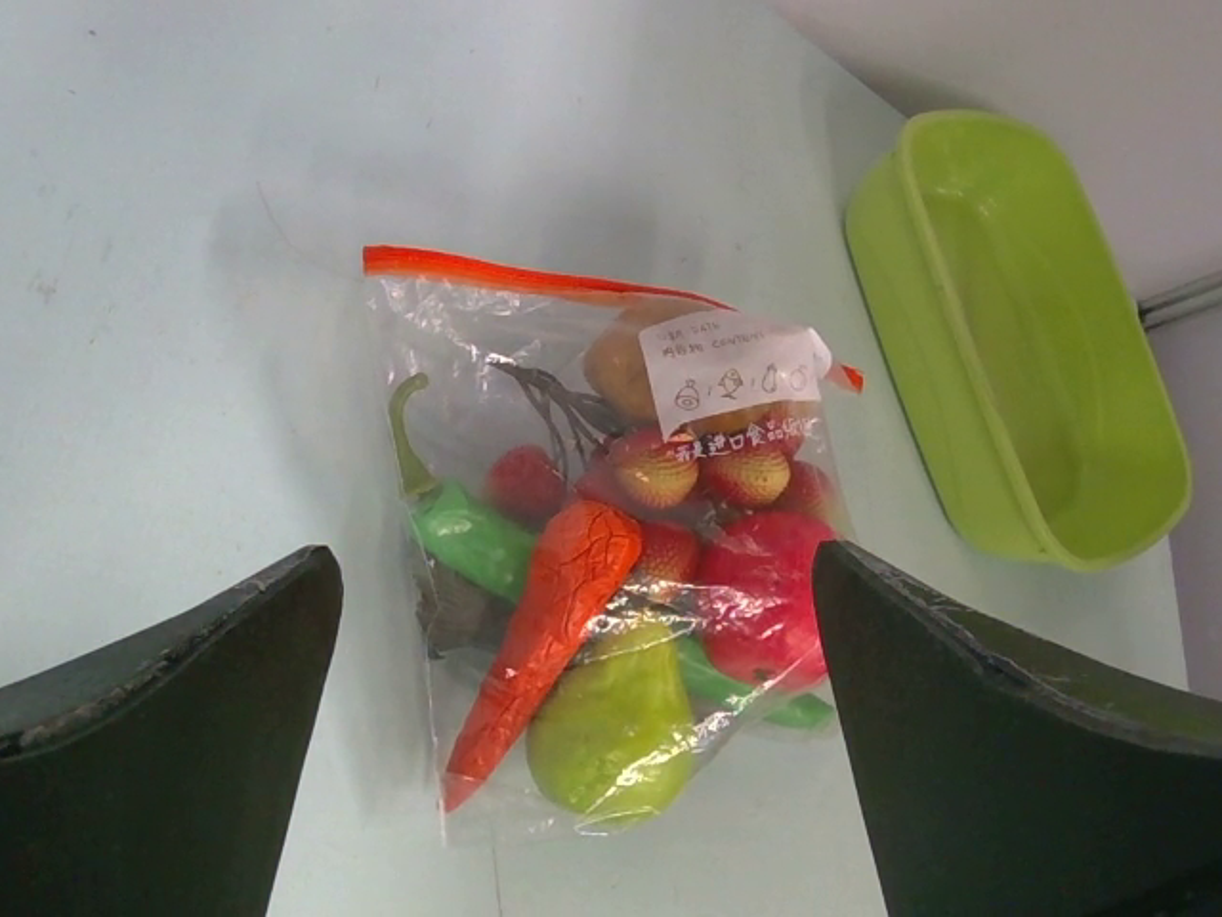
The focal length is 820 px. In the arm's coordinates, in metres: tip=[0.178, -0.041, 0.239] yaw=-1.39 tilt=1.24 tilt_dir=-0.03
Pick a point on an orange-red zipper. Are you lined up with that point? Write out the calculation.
Orange-red zipper: at (388, 258)
Going straight down, the gripper lands at: (283, 657)
Offset right in the image ~ 0.012 m
Offset up in the image ~ 0.157 m
Image right, in the arm's axes = (cos(yaw), sin(yaw)) = (cos(-1.39), sin(-1.39)) = (0.180, -0.984)
Image up, in the arm's axes = (-sin(yaw), cos(yaw)) = (0.984, 0.180)
Move = offset right * image right + offset up * image up = 0.012 * (0.180, -0.984) + 0.157 * (0.984, 0.180) = (0.157, 0.016) m
New position = tip + move = (0.178, -0.041) + (0.157, 0.016) = (0.335, -0.025) m
Length of the move = sqrt(0.157**2 + 0.016**2) = 0.158 m
Lined up (within 0.02 m)? 0.158 >= 0.02, so no
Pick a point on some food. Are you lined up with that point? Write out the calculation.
Food: at (590, 545)
Going straight down, the gripper lands at: (283, 657)
Offset right in the image ~ 0.092 m
Offset up in the image ~ 0.039 m
Image right, in the arm's axes = (cos(yaw), sin(yaw)) = (cos(-1.39), sin(-1.39)) = (0.180, -0.984)
Image up, in the arm's axes = (-sin(yaw), cos(yaw)) = (0.984, 0.180)
Move = offset right * image right + offset up * image up = 0.092 * (0.180, -0.984) + 0.039 * (0.984, 0.180) = (0.055, -0.084) m
New position = tip + move = (0.178, -0.041) + (0.055, -0.084) = (0.233, -0.125) m
Length of the move = sqrt(0.055**2 + (-0.084)**2) = 0.100 m
Lined up (within 0.02 m)? 0.100 >= 0.02, so no
